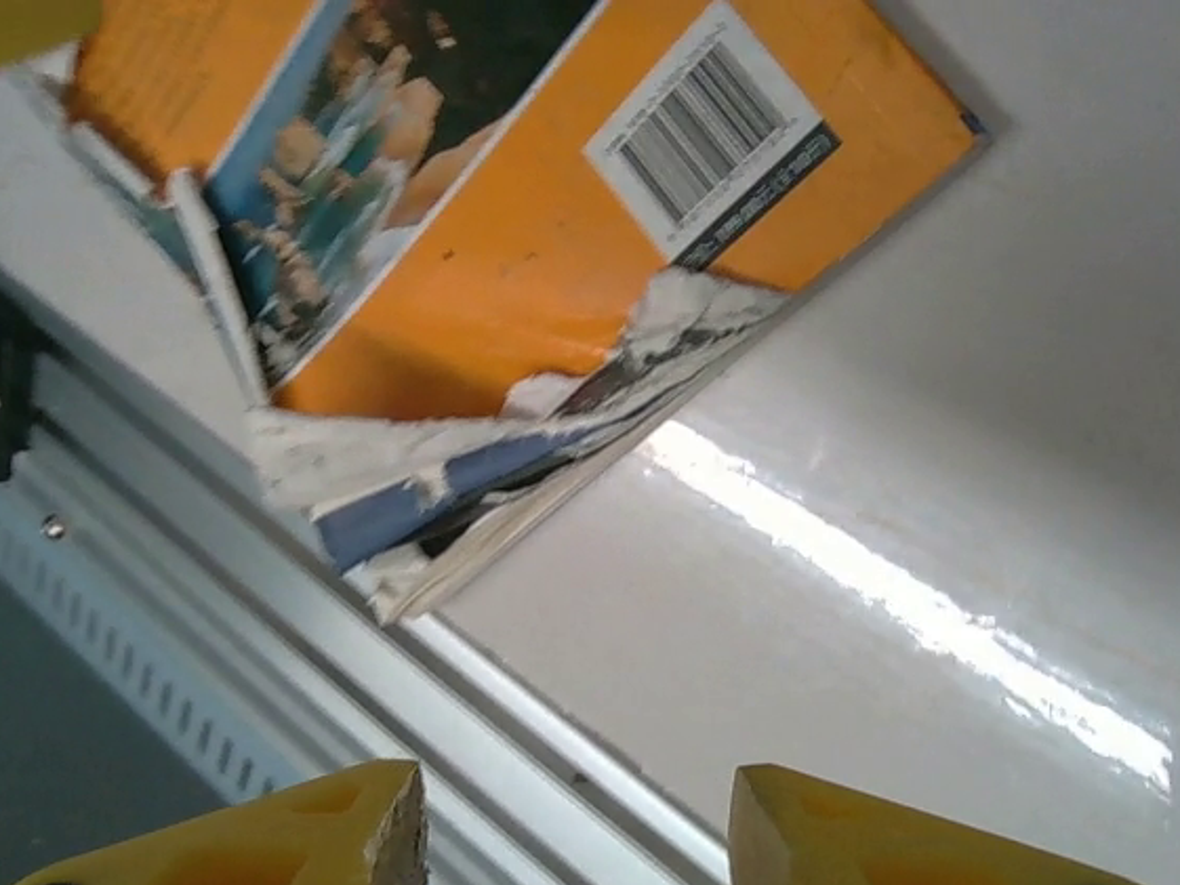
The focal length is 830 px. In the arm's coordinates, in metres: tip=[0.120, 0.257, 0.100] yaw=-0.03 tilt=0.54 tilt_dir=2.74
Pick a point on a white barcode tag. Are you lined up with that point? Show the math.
White barcode tag: pixel (718, 135)
Going straight down, the gripper lands at: (787, 566)
Error right in the image ≈ -0.017 m
Error up in the image ≈ 0.082 m
Image right, in the arm's axes = (cos(yaw), sin(yaw)) = (cos(-0.03), sin(-0.03)) = (1.000, -0.030)
Image up, in the arm's axes = (-sin(yaw), cos(yaw)) = (0.030, 1.000)
Move = error right × image right + error up × image up = -0.017 × (1.000, -0.030) + 0.082 × (0.030, 1.000) = (-0.015, 0.083) m
New position = tip + move = (0.120, 0.257) + (-0.015, 0.083) = (0.105, 0.340) m
Distance to move = √((-0.015)² + 0.083²) = 0.084 m
Lined up (within 0.02 m)? 0.084 ≥ 0.02, so no
